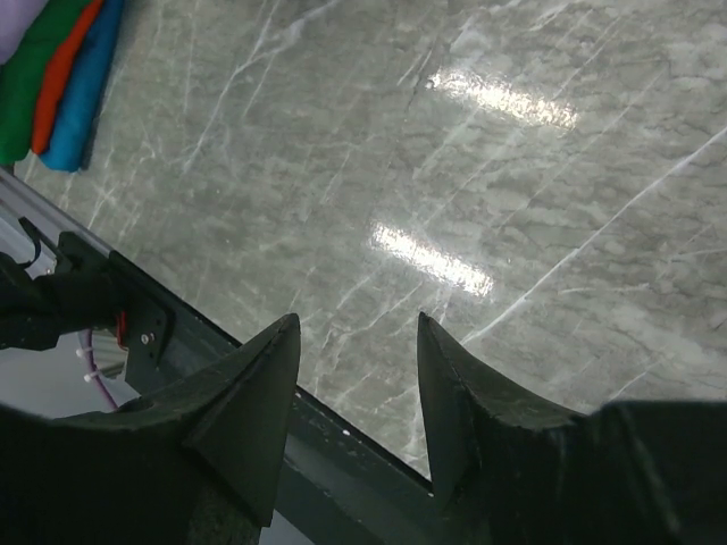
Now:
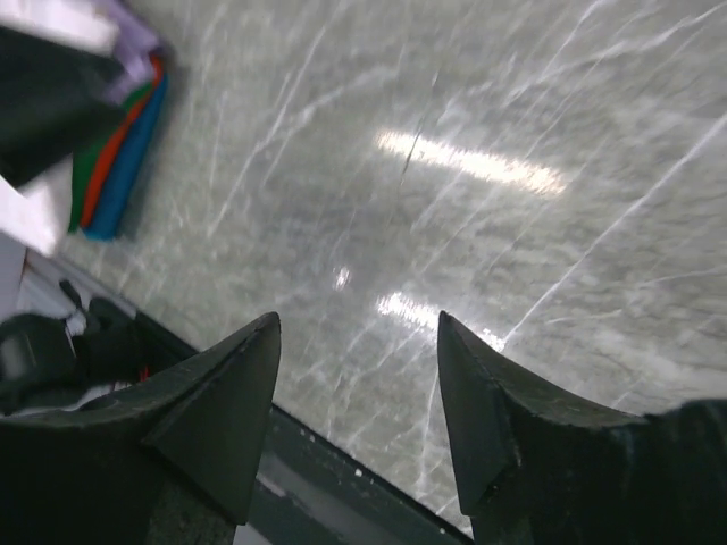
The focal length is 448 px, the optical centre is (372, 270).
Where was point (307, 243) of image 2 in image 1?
[294, 185]
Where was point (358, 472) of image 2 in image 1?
[346, 432]
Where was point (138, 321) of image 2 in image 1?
[111, 262]
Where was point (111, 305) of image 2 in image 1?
[83, 242]
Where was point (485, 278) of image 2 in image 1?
[495, 238]
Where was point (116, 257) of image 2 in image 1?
[84, 189]
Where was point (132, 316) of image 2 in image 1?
[105, 255]
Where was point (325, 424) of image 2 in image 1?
[312, 381]
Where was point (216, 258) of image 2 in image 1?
[193, 197]
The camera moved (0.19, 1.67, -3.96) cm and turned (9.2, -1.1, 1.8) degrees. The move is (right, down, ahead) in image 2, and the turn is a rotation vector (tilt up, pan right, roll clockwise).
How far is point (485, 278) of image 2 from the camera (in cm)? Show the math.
In image 1: (495, 238)
Lens distortion: small
Corrected for the turn = (495, 238) rotated by (-9.2, 1.1, -1.8) degrees = (504, 306)
Disparity in y = 306 - 278 = 28 px
Pixels from centre = 306 - 270 = 36 px
Depth = (focal length · move down - pixels from centre · move ahead) / disparity = (448 · 1.67 - 36 · (-3.96)) / 28 = (748.16 - (-142.56)) / 28 = 890.72 / 28 = 31.8 cm
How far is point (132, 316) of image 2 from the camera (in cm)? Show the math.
In image 1: (105, 255)
Lens distortion: small
Corrected for the turn = (105, 255) rotated by (-9.2, 1.1, -1.8) degrees = (115, 335)
Disparity in y = 335 - 316 = 19 px
Pixels from centre = 335 - 270 = 65 px
Depth = (focal length · move down - pixels from centre · move ahead) / disparity = (448 · 1.67 - 65 · (-3.96)) / 19 = (748.16 - (-257.4)) / 19 = 1005.56 / 19 = 52.9 cm
